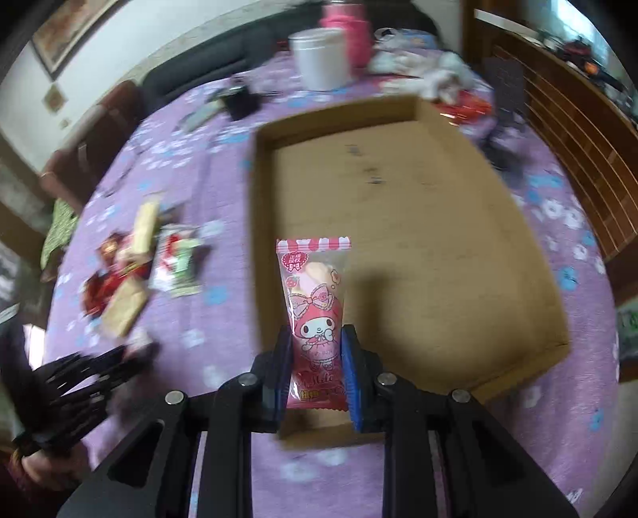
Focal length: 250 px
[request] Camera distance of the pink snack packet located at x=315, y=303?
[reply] 0.116 m
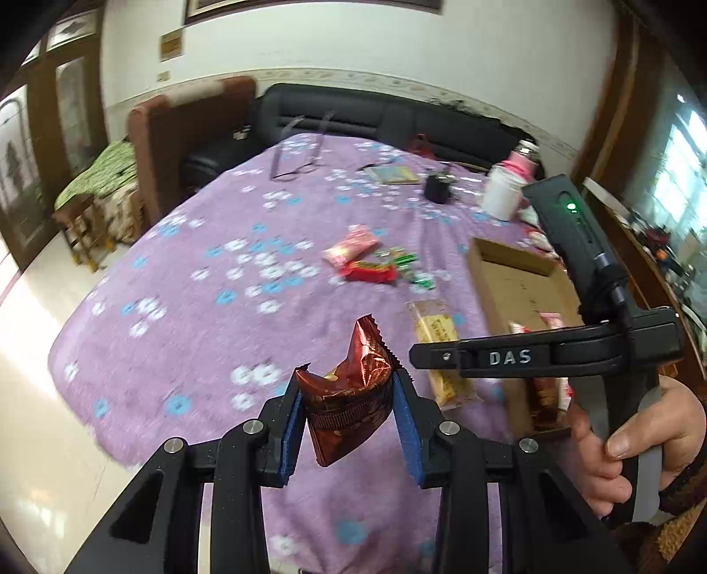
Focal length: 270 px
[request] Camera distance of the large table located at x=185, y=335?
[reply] 0.251 m
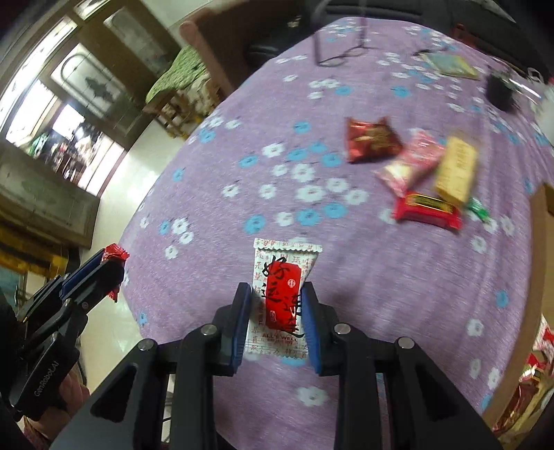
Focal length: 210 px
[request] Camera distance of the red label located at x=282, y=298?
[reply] 0.114 m
